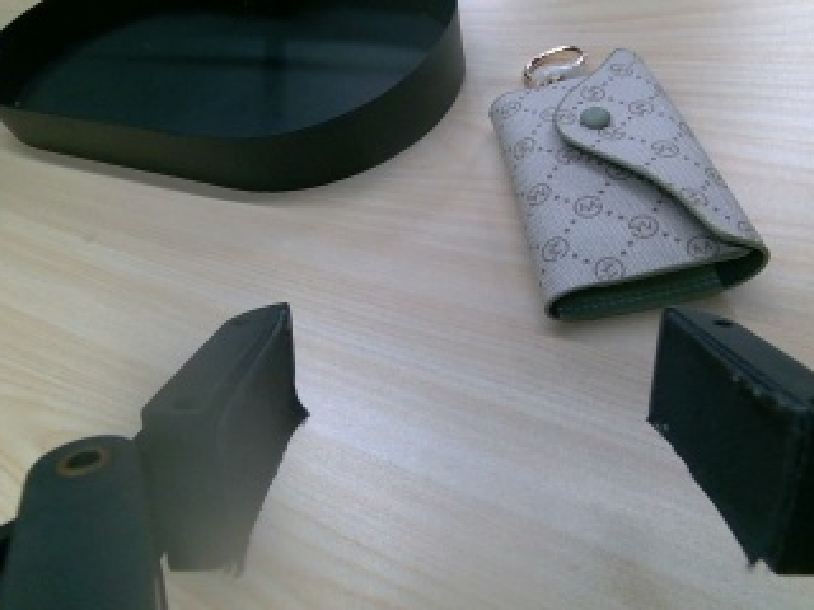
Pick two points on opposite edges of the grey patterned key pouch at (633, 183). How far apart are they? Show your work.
Actual size ≈ 6.1 cm
Opposite edges: (524, 227), (706, 155)
Apparent size = √((706 - 524)² + (227 - 155)²) = 196 px
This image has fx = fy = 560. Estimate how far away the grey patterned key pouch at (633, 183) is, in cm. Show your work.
Distance from the camera = focal length × actual size / apparent size = 560 × 6.1 / 196 = 17.4 cm
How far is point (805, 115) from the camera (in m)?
0.211
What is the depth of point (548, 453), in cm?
15.4
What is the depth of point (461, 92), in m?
0.259
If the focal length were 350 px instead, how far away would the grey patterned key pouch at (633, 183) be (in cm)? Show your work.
Distance from the camera = focal length × actual size / apparent size = 350 × 6.1 / 196 = 10.9 cm
